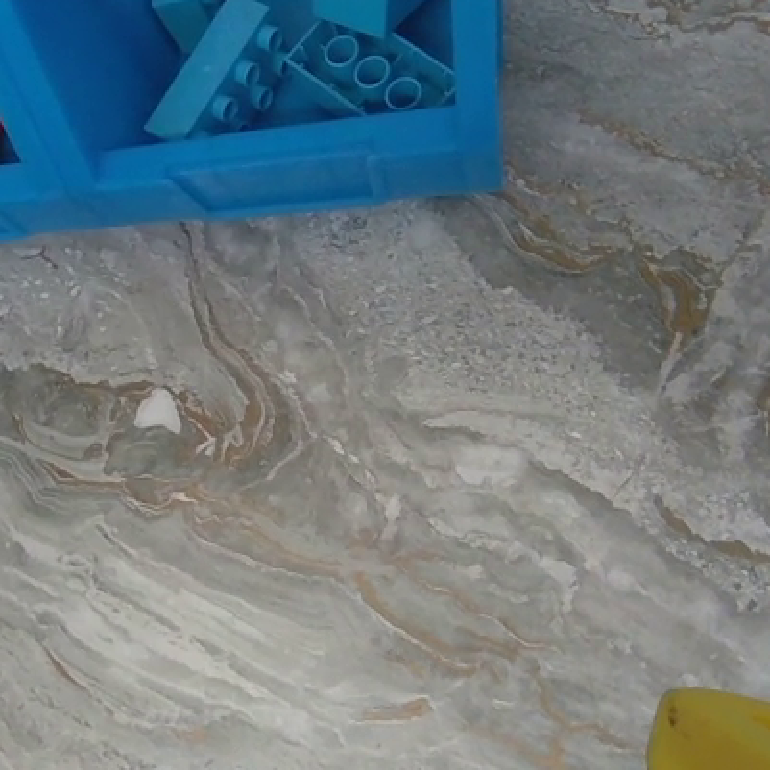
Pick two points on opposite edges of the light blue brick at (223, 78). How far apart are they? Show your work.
Actual size ≈ 3.5 cm
Edge pixels: (190, 58), (268, 107)
Size in pixels = √((268 − 190)² + (107 − 58)²) = 92 px
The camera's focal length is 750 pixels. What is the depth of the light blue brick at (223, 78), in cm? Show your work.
Depth = focal length × actual size / size in pixels = 750 × 3.5 / 92 = 28.5 cm
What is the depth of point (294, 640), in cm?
27.9
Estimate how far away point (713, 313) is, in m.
0.251
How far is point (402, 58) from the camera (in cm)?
27.5
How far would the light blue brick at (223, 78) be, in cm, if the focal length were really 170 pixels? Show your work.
Depth = focal length × actual size / size in pixels = 170 × 3.5 / 92 = 6.5 cm
